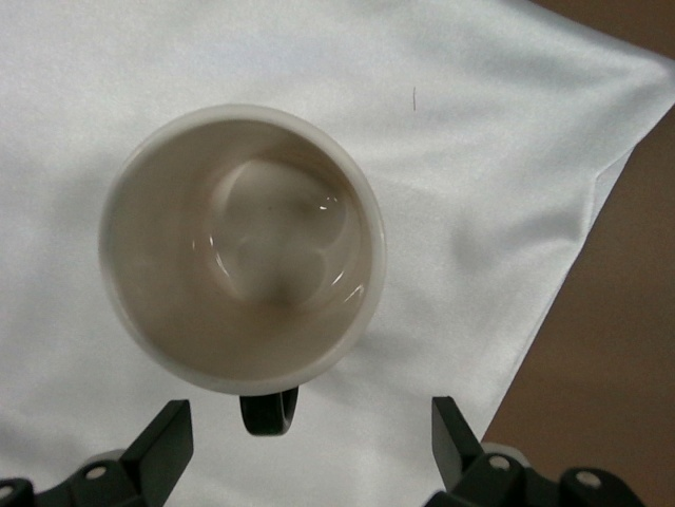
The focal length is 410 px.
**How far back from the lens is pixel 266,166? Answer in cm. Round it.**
approx. 21 cm

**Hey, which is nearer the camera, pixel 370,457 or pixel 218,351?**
pixel 218,351

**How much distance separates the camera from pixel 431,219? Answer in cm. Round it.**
approx. 21 cm

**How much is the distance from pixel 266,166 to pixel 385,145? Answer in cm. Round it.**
approx. 6 cm

